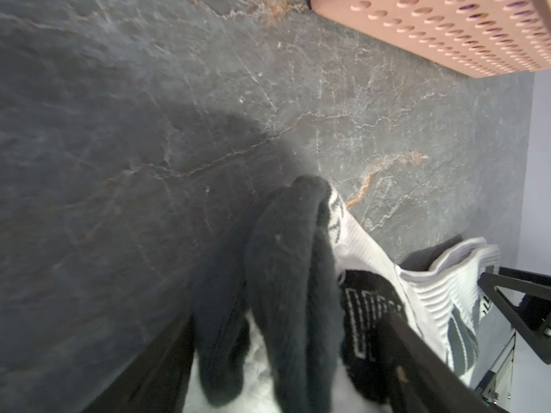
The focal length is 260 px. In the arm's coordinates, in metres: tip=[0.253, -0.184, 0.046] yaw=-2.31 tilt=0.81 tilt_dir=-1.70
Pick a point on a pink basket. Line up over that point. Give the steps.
Pink basket: pixel (468, 10)
Spot straight below the gripper: (237, 297)
Gap right in the image ≈ 0.101 m
Gap up in the image ≈ 0.131 m
Image right, in the arm's axes = (cos(yaw), sin(yaw)) = (cos(-2.31), sin(-2.31)) = (-0.674, -0.739)
Image up, in the arm's axes = (-sin(yaw), cos(yaw)) = (0.739, -0.674)
Move = gap right * image right + gap up * image up = 0.101 * (-0.674, -0.739) + 0.131 * (0.739, -0.674) = (0.029, -0.163) m
New position = tip + move = (0.253, -0.184) + (0.029, -0.163) = (0.282, -0.347) m
Distance to move = sqrt(0.029^2 + (-0.163)^2) = 0.166 m
Lined up to begin with (within 0.02 m)? 0.166 >= 0.02, so no
